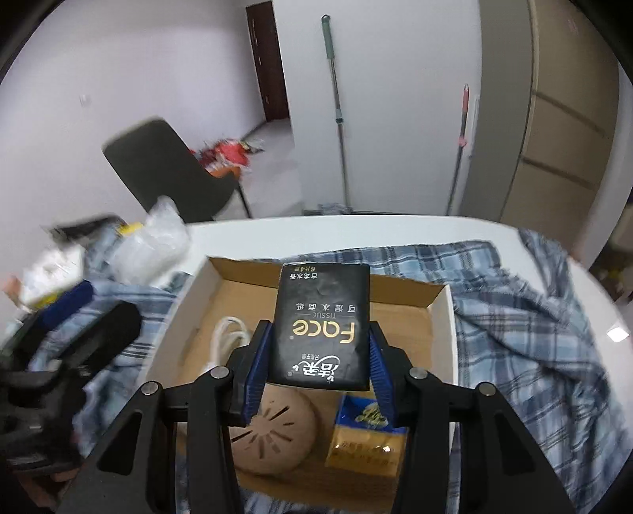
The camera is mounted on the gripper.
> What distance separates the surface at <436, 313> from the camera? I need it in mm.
193 mm.
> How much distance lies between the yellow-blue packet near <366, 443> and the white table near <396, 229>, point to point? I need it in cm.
25.9 cm.
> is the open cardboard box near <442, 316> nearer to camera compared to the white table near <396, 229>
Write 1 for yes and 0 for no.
1
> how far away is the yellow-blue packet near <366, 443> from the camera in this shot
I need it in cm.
13.1 cm.
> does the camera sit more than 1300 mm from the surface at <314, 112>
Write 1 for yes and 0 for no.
0
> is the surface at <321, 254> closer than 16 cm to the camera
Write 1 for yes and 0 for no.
0
